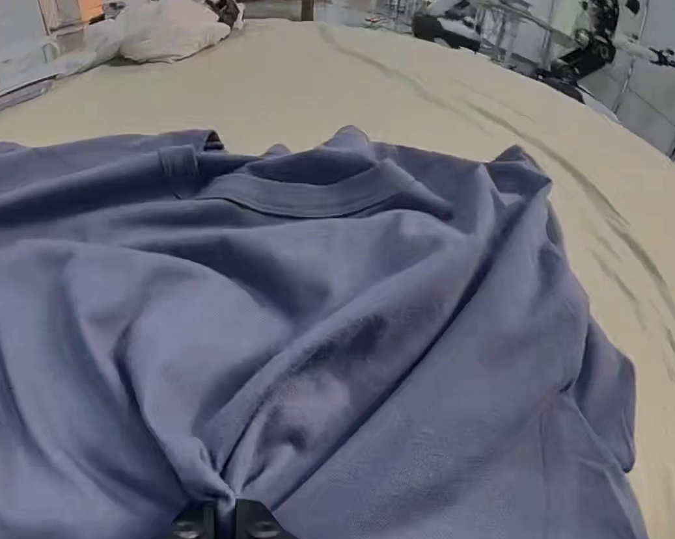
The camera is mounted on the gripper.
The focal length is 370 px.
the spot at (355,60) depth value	19.3 in
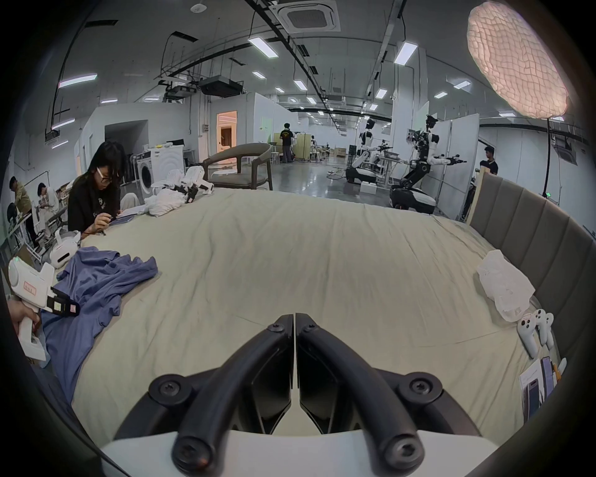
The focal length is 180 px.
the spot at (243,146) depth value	64.5 in
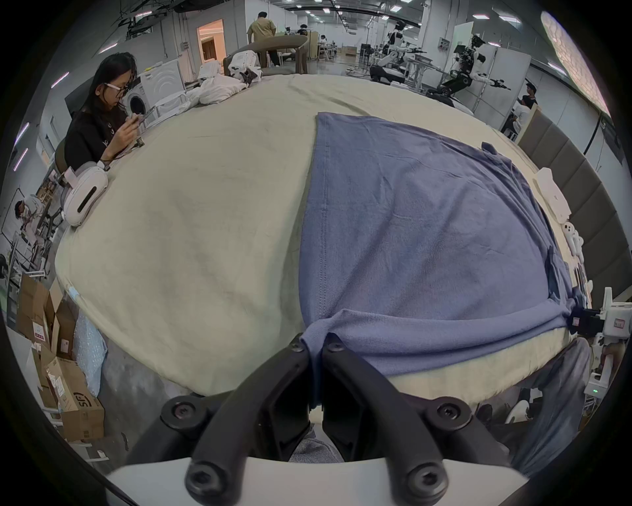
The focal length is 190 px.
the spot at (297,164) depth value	9.3 in
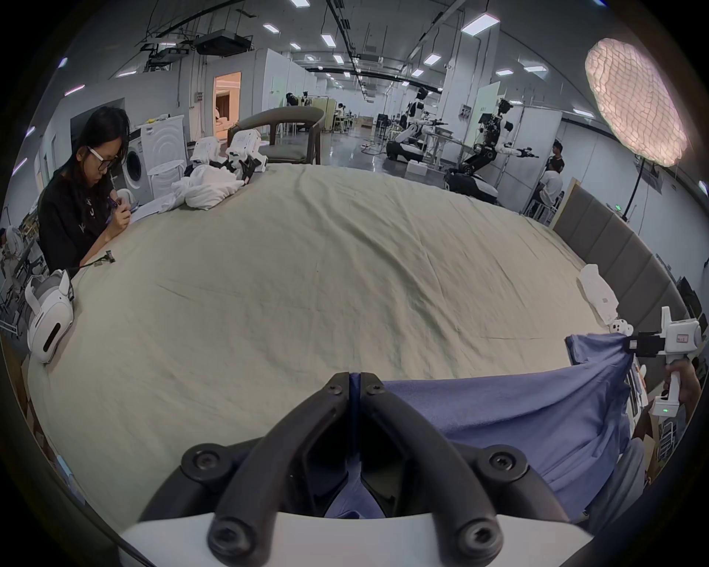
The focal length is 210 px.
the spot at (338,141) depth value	173.4 in
